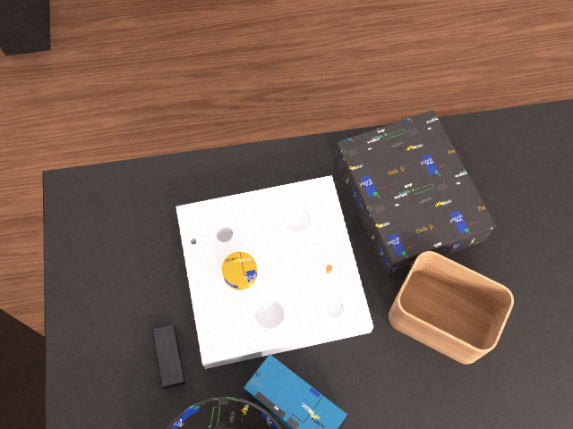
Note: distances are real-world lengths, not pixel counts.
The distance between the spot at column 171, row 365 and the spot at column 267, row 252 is 6.1 inches.
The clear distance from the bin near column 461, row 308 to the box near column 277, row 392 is 4.3 inches.
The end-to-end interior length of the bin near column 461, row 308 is 3.9 inches.
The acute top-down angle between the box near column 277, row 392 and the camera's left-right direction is 37 deg.
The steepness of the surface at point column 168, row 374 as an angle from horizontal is 0 deg.
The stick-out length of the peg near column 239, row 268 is 0.7 inches.
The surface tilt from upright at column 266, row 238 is 90 deg.
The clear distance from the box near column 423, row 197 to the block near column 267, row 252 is 0.6 inches.
